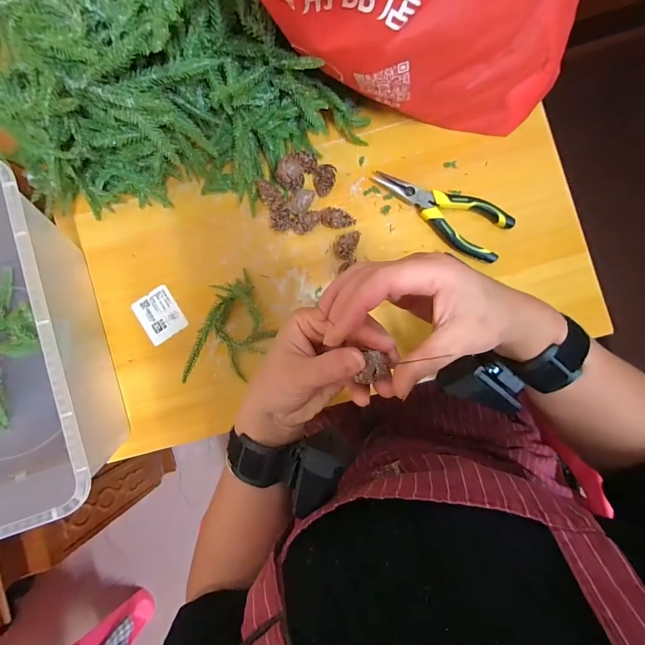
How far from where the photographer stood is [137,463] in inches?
30.10

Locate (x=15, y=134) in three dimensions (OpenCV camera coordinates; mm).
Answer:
(-290, -178, 324)

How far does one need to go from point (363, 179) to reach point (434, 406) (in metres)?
0.30

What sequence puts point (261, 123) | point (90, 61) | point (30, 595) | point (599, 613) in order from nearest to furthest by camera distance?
1. point (599, 613)
2. point (90, 61)
3. point (261, 123)
4. point (30, 595)

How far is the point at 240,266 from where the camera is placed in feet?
1.33

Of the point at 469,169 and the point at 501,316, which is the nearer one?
the point at 501,316

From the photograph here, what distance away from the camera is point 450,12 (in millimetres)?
259

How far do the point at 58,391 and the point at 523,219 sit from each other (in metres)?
0.47

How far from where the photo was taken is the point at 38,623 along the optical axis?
90.7 centimetres

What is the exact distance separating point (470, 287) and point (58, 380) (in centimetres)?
31.0

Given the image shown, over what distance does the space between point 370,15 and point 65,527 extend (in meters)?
0.79

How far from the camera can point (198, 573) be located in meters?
0.29

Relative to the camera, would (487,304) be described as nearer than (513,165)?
Yes

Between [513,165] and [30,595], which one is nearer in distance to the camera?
[513,165]

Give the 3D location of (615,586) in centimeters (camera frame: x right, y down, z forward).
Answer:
(14.6, 13.2, 17.1)

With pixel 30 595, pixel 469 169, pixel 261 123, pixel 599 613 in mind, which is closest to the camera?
pixel 599 613

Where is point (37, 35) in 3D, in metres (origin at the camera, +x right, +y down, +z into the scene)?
(-0.223, -0.224, 0.268)

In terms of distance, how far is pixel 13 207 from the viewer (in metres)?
0.28

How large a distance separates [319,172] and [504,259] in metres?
0.23

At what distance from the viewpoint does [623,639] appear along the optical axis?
152 mm

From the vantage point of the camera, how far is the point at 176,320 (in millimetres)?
409

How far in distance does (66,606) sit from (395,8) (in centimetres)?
146.0

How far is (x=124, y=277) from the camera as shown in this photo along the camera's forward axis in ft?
1.36
